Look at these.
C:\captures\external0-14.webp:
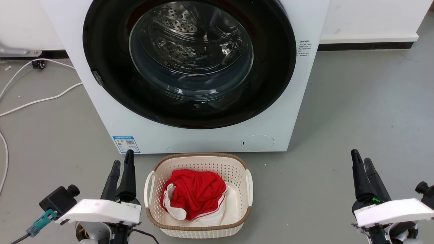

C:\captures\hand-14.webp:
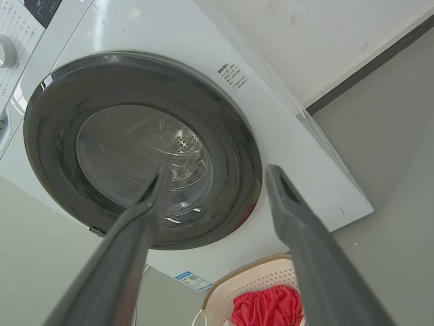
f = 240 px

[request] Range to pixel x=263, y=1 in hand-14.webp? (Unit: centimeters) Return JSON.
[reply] {"value_cm": 83.5}
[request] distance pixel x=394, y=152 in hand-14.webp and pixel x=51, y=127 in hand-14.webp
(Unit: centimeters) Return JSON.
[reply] {"value_cm": 84.6}
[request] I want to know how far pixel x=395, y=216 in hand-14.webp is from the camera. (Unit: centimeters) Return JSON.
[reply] {"value_cm": 56.7}
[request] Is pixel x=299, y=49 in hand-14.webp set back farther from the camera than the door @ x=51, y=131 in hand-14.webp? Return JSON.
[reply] {"value": true}
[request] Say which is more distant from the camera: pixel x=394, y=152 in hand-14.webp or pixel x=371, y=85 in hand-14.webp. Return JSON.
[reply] {"value": "pixel x=371, y=85 in hand-14.webp"}
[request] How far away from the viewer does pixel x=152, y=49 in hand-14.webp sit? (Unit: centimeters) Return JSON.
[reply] {"value_cm": 38.4}
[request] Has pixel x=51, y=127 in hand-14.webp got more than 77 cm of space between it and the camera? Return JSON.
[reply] {"value": false}
